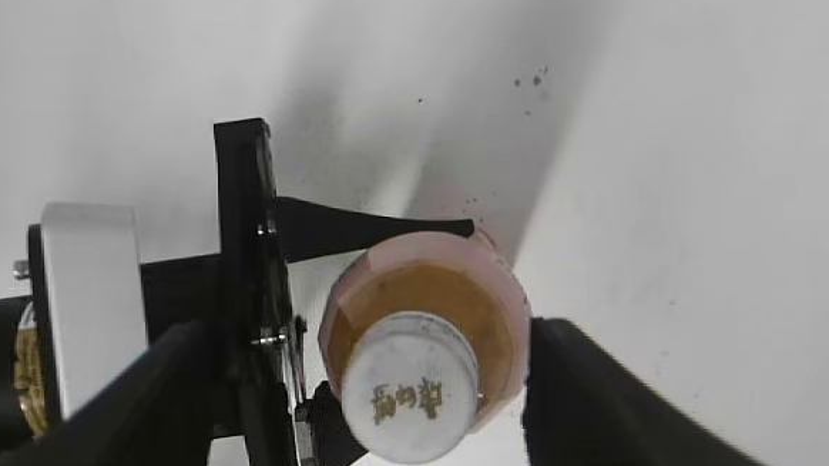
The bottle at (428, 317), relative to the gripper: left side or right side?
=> right
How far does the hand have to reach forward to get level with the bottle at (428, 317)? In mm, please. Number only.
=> 40
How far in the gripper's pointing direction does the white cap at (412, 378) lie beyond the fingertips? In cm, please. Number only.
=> 2
